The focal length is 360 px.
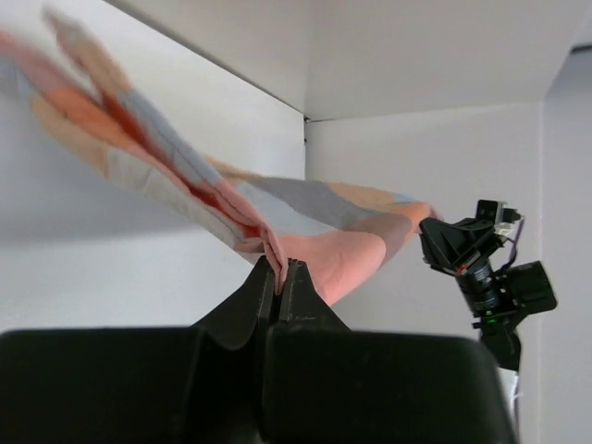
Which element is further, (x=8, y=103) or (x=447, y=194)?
(x=447, y=194)

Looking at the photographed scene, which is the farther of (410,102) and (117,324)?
(410,102)

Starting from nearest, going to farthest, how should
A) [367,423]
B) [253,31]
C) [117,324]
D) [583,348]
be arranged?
[367,423], [117,324], [253,31], [583,348]

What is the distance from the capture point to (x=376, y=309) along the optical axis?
3.207 ft

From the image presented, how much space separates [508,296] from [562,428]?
48.6 cm

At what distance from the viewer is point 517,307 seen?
1.798 ft

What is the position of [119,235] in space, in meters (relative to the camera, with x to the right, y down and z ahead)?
(-0.227, 0.013, 0.465)

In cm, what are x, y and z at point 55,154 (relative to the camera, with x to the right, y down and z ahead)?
(-26.2, -7.7, 39.3)

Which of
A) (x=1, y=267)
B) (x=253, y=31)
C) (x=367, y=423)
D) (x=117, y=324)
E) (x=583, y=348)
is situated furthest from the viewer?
(x=583, y=348)

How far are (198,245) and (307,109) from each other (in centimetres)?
50.5

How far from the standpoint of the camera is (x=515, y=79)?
26.92 inches

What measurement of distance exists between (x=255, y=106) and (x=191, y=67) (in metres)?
0.195

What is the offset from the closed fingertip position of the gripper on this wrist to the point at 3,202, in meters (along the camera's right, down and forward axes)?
(-0.276, -0.039, 0.197)

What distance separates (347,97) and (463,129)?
295mm

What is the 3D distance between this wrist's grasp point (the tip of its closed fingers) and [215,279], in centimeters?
51.4

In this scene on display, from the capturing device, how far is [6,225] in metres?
0.349

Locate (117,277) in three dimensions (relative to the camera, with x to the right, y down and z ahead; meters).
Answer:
(-0.229, 0.066, 0.462)

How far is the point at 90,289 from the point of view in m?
0.429

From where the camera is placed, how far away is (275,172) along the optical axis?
838 millimetres

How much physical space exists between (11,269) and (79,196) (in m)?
0.104

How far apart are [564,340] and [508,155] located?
16.79 inches

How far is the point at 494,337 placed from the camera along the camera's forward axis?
0.550 meters

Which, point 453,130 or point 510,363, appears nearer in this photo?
point 510,363

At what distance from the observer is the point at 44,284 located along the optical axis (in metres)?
0.384

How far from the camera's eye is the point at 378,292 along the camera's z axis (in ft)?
3.191

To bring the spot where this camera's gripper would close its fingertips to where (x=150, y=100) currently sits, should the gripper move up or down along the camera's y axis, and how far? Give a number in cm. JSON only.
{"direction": "up", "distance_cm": 19.6}

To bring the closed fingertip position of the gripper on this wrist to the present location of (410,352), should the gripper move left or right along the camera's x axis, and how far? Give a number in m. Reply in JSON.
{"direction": "right", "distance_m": 0.016}
